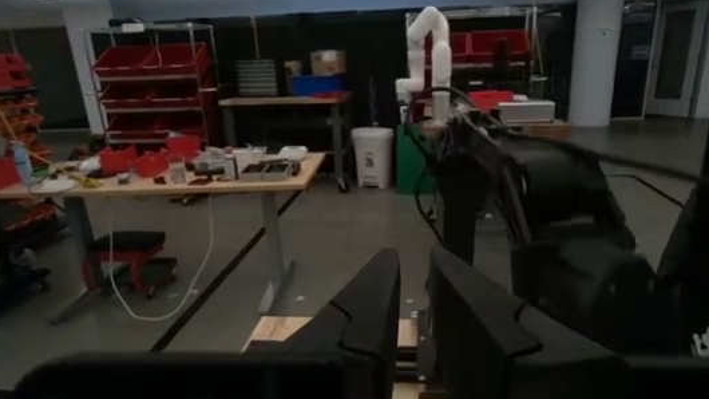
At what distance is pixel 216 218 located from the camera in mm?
4218

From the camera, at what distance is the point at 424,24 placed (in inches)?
87.39

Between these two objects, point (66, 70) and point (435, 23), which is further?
point (66, 70)

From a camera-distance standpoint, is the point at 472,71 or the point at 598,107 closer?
the point at 472,71

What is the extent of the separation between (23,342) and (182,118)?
9.846ft

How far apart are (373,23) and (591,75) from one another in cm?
302.5

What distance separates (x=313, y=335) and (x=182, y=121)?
5.396 m

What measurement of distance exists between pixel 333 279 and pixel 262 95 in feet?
8.794

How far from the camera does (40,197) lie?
2.423 m

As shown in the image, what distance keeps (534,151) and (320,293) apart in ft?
8.431

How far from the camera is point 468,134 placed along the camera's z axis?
489mm

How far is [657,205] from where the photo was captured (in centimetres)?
378.7

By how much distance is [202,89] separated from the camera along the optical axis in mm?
4853

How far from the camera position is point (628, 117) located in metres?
5.724

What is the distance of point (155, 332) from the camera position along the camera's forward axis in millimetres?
2524

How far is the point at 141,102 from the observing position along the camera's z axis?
4.962m

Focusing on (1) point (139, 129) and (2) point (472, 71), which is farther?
(1) point (139, 129)

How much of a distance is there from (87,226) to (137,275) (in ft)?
1.489

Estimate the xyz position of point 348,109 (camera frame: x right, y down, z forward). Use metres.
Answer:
(-0.060, -1.008, 4.852)

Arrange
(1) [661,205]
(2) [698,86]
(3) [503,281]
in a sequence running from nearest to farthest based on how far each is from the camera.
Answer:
1. (3) [503,281]
2. (1) [661,205]
3. (2) [698,86]

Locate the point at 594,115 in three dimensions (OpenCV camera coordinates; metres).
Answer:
(3.240, -1.128, 5.615)

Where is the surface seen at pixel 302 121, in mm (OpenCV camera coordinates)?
(-565, -870, 4863)

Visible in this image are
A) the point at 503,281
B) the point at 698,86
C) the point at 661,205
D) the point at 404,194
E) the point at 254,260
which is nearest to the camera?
the point at 503,281
